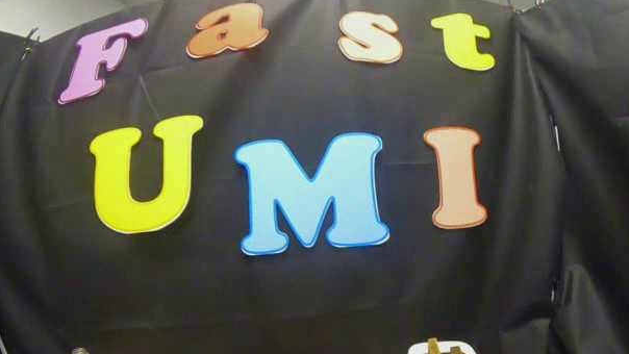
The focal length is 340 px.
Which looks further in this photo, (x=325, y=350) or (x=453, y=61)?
(x=453, y=61)

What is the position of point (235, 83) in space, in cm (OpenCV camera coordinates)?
(-23.1, -31.8, 93.2)

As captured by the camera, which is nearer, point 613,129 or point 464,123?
point 613,129

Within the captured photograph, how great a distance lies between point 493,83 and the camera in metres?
1.010

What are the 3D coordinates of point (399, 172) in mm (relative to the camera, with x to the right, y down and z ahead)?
(229, -19, 901)

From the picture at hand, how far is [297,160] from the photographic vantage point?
890 mm

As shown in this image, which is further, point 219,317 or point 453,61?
point 453,61

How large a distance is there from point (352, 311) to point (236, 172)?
0.520 m

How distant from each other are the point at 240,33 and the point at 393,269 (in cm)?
94.0

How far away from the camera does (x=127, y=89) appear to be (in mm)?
923

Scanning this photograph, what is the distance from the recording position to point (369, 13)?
1.035m

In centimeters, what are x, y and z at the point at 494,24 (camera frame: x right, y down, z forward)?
(65.3, -76.2, 108.7)

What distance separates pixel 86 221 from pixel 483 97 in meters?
1.299

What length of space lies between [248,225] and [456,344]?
589 millimetres

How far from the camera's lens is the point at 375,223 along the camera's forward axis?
2.800ft

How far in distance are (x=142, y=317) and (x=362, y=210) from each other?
705 mm

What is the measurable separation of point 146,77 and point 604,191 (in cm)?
142.2

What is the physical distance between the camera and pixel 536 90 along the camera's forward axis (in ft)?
3.223

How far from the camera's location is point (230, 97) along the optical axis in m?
0.923

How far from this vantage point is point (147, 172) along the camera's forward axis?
86.3 centimetres

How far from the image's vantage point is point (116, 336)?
30.08 inches
